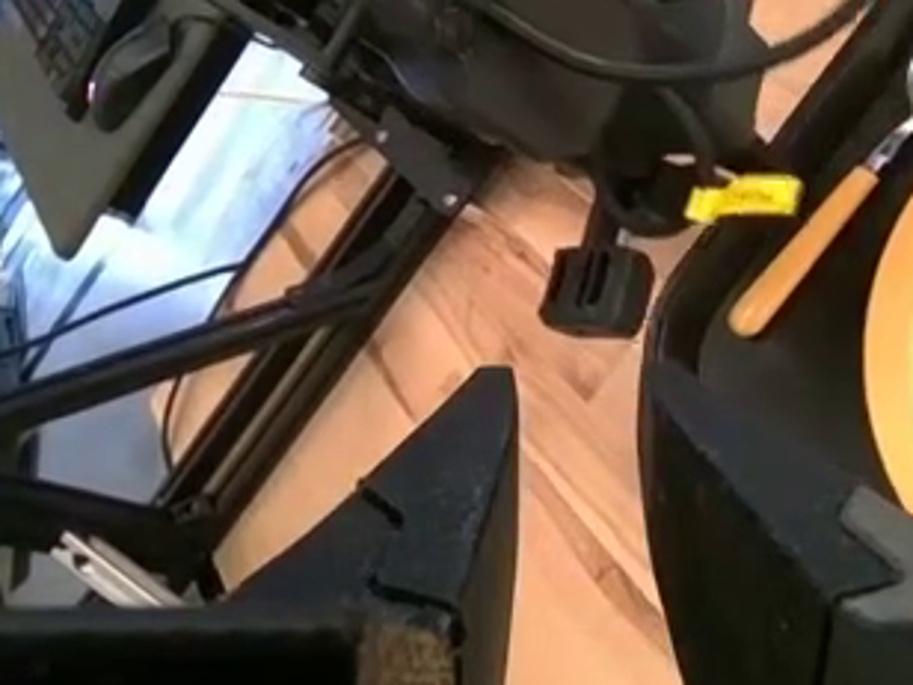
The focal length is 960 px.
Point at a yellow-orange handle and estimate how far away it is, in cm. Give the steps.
Location: (757, 306)
Opposite edges: (736, 333), (867, 169)
Size in the image = sqrt((867 - 736)**2 + (333 - 169)**2) = 210 px
Actual size ~ 9.9 cm
Distance = focal length * actual size / size in the image = 960 * 9.9 / 210 = 45.3 cm
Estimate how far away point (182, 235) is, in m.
2.750
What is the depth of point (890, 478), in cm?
36.5
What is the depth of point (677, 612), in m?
0.091
